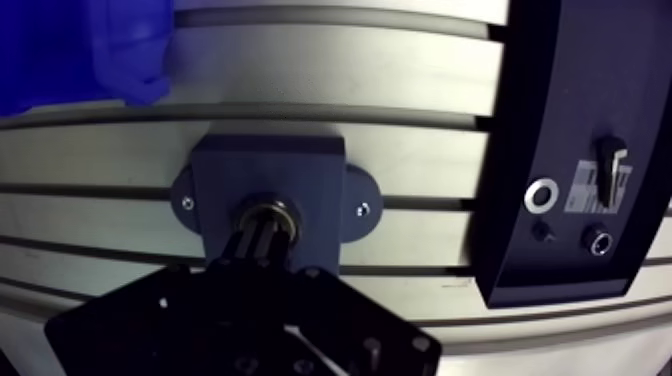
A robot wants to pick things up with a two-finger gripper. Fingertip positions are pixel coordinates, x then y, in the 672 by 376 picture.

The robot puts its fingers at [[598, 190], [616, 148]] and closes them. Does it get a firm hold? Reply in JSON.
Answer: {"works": false, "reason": "too_narrow"}

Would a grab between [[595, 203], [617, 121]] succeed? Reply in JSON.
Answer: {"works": false, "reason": "slips"}

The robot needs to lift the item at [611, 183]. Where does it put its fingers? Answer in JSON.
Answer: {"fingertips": [[593, 173], [621, 162]]}

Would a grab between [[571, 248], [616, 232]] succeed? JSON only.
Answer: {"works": true}

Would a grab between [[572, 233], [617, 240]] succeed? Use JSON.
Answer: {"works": true}

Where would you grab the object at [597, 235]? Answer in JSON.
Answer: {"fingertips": [[570, 239], [617, 238]]}

